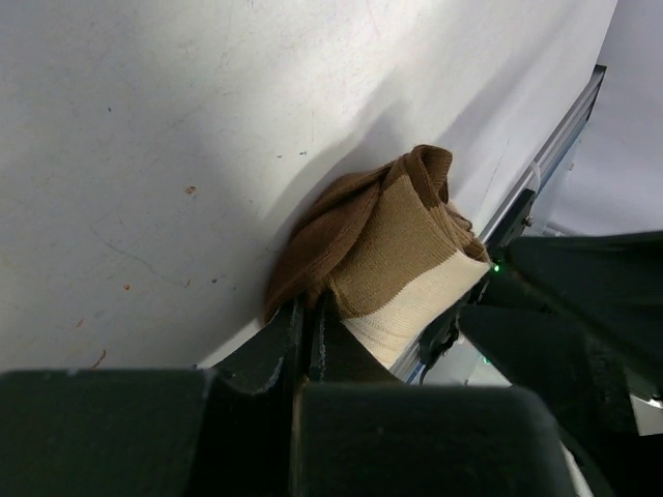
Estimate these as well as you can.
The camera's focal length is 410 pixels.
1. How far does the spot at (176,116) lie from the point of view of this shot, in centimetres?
8.7 cm.
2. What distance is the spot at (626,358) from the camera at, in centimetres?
12.1 cm.
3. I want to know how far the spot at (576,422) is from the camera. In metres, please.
0.174 m.
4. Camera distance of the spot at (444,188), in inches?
5.8 in.
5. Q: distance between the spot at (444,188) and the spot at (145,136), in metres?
0.103 m.
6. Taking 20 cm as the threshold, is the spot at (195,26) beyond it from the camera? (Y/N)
N.
